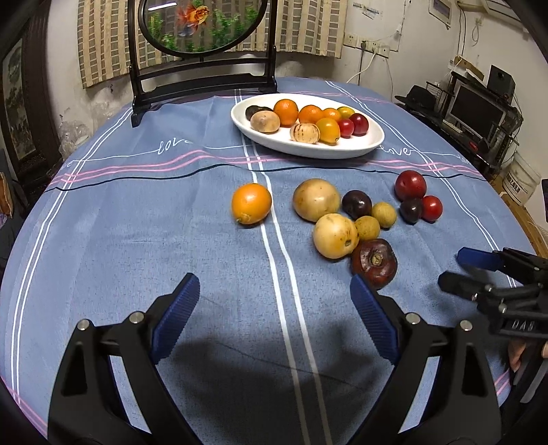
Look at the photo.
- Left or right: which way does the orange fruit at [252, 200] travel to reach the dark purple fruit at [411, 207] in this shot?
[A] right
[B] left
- A
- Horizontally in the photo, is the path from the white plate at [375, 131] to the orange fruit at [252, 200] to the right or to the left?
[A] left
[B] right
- A
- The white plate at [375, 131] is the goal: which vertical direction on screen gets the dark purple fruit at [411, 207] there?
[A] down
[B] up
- B
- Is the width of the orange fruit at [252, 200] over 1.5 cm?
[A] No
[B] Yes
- B
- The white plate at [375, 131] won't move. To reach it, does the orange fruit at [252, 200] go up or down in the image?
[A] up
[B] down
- A
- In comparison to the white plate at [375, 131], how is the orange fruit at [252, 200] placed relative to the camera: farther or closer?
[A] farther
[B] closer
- B
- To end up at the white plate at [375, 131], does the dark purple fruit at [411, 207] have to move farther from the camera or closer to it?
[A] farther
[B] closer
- A
